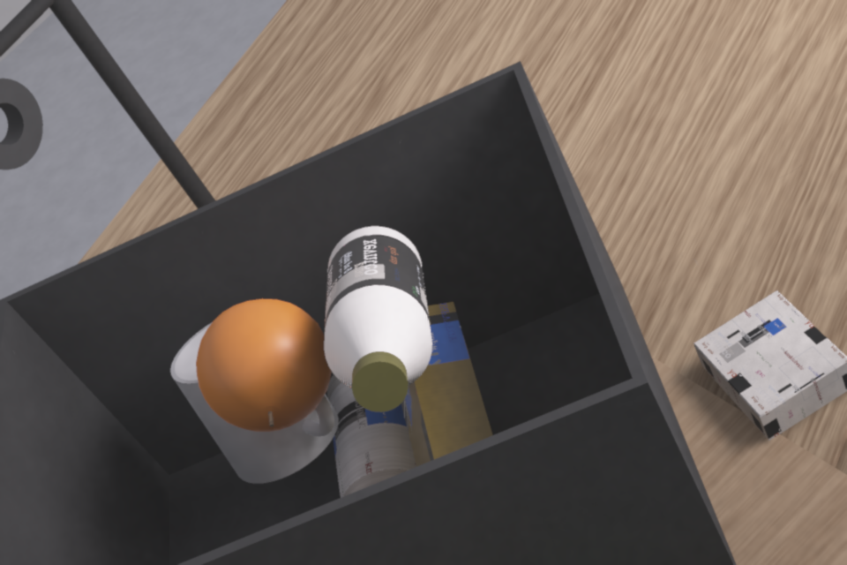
larger camera distance the bottle at pixel <377, 317> or the box at pixel <774, 365> = the box
depth at point <58, 339> = 930 millimeters
d(the box at pixel <774, 365>, the bottle at pixel <377, 317>) = 286 millimeters
point <478, 282> camera range = 955 millimeters
camera-to-point <129, 442> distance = 994 millimeters
